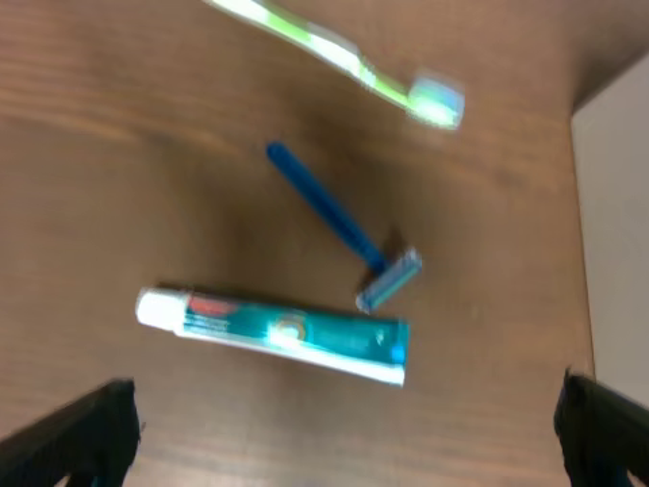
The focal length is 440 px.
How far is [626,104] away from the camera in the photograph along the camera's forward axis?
244 millimetres

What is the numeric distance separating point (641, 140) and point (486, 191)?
0.087 metres

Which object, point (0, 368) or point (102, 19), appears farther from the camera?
point (102, 19)

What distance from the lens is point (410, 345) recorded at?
0.833ft

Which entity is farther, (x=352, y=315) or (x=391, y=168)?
(x=391, y=168)

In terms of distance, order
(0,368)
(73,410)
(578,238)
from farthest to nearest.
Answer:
1. (578,238)
2. (0,368)
3. (73,410)

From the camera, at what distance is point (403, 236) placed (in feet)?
0.881

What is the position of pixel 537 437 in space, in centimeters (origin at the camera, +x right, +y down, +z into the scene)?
(12.4, 11.3, 24.8)

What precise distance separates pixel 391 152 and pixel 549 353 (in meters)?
0.157

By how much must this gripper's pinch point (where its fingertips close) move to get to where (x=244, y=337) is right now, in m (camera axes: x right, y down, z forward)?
(-0.045, 0.016, 0.140)

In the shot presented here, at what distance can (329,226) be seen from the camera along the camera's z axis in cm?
26.6

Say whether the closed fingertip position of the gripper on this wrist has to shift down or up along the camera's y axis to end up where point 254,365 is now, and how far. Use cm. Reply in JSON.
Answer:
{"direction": "down", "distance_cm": 3.4}

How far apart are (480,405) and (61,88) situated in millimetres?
314

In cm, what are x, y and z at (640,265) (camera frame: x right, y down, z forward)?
(16.9, 1.2, 22.7)

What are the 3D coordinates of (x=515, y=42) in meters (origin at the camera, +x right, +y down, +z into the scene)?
(0.137, -0.144, 0.309)

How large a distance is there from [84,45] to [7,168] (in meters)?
0.090

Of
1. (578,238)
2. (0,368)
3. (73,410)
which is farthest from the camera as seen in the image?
(578,238)

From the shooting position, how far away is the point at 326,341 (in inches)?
9.46

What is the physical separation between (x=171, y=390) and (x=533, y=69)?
1.030 ft

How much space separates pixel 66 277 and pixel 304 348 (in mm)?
137

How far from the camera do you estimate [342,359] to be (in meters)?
0.243

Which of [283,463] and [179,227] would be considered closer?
[283,463]

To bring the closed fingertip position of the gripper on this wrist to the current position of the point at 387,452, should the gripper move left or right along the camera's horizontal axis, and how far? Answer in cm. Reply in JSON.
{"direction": "right", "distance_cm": 3.3}

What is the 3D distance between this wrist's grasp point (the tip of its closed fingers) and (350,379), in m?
0.158

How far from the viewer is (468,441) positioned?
0.245 m

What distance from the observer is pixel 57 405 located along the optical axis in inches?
9.10

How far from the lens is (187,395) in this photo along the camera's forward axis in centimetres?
23.7
